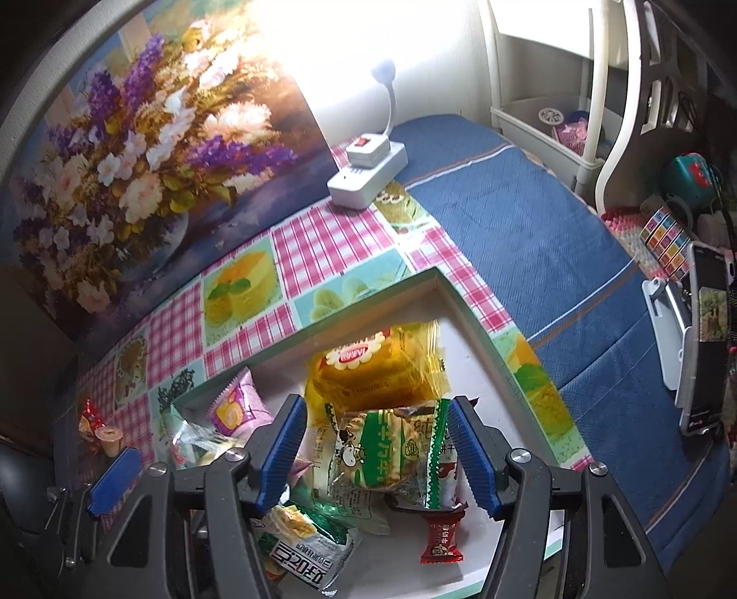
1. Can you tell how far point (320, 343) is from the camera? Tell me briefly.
About 23.2 centimeters.
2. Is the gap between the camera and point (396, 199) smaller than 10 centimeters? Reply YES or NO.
NO
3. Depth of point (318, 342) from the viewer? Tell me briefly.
About 23.0 centimeters.
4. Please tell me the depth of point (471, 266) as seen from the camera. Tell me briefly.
24.0 centimeters, roughly.
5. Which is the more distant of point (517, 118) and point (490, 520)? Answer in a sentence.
That would be point (517, 118).
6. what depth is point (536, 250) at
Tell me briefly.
Estimated at 23.0 centimeters.
